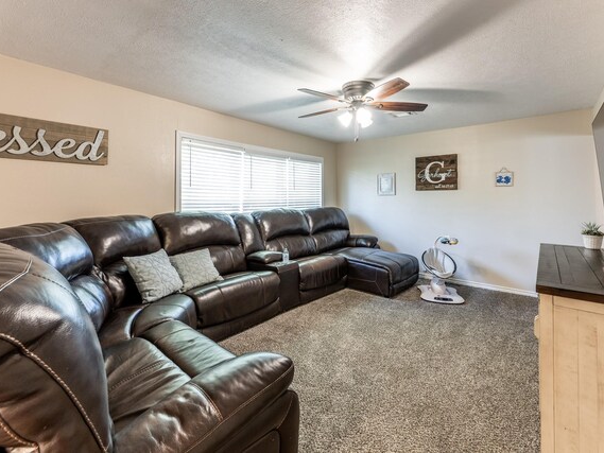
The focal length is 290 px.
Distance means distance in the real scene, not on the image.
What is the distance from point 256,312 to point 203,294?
2.08 ft

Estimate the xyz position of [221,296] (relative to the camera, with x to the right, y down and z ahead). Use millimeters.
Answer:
(-698, 614, 2543)

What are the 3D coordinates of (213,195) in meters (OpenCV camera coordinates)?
(-1.16, -0.41, 3.86)

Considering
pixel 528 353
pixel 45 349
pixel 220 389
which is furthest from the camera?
pixel 528 353

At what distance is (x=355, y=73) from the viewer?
242 centimetres

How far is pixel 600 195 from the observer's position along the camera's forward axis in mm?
3079

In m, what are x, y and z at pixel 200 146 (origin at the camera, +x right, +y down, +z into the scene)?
(-1.26, -1.00, 3.65)

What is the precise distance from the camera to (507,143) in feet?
12.3

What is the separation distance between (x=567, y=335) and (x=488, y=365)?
3.68 ft

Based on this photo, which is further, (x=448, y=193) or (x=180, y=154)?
(x=448, y=193)

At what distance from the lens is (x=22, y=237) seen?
1.75 meters

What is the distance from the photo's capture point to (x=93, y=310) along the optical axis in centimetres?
187

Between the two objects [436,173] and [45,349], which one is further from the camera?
[436,173]

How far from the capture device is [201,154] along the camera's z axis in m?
3.68

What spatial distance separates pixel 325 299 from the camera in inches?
143

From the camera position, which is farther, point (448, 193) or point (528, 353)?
point (448, 193)

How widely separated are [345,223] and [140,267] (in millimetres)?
3433

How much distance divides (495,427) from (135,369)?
1926 mm

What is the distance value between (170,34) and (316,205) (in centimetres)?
376

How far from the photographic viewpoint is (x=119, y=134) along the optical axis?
9.76 ft

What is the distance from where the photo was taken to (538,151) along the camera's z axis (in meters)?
3.53

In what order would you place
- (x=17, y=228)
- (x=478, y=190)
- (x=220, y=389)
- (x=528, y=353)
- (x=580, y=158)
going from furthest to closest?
(x=478, y=190)
(x=580, y=158)
(x=528, y=353)
(x=17, y=228)
(x=220, y=389)

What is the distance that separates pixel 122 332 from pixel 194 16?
198 centimetres
